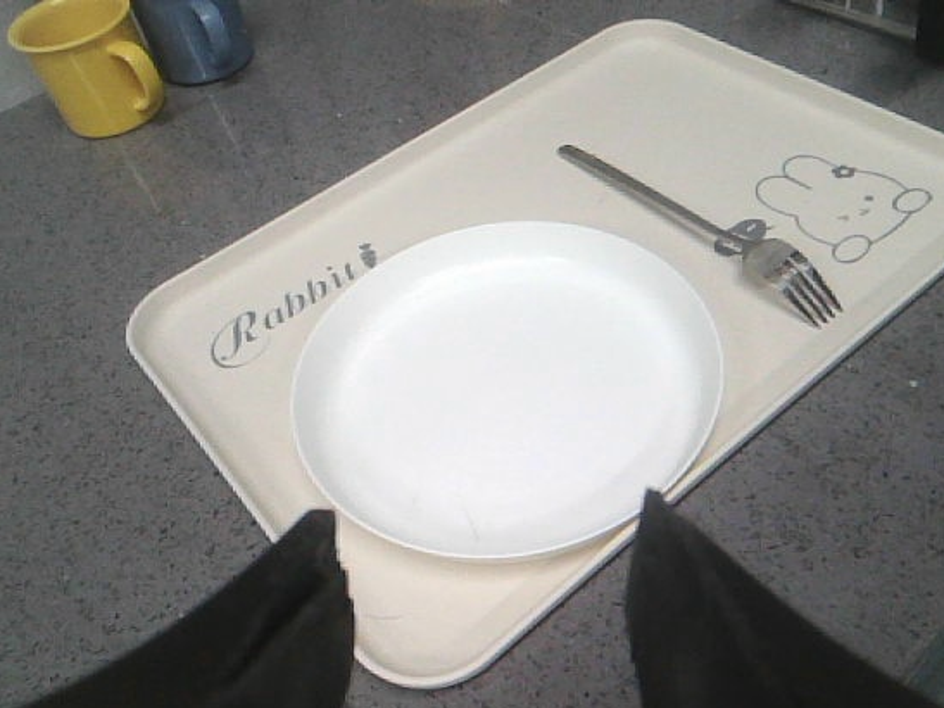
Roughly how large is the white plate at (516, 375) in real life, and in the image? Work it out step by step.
True span ≈ 18.1 cm
Edges: (294, 391), (720, 391)
Apparent span = 720 - 294 = 426 px
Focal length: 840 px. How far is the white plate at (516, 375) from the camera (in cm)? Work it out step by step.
Depth = focal length · true span / apparent span = 840 · 18.1 / 426 = 35.7 cm
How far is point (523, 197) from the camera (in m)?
0.462
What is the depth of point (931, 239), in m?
0.401
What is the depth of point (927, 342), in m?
0.365
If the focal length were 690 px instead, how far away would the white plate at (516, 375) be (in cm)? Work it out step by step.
Depth = focal length · true span / apparent span = 690 · 18.1 / 426 = 29.3 cm
